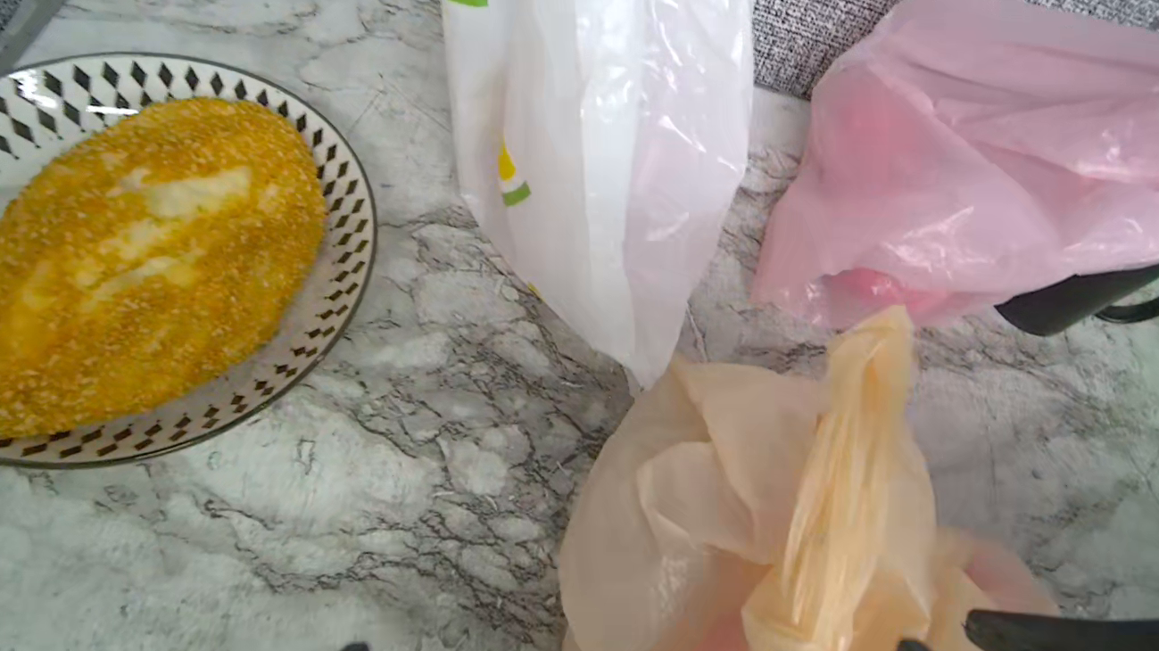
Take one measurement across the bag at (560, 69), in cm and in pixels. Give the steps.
Actual size ≈ 14.4 cm
Opposite edges: (447, 59), (750, 88)
Size in pixels = √((750 − 447)² + (88 − 59)²) = 304 px
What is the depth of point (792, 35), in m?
0.50
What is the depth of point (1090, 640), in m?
0.17
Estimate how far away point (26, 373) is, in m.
0.22
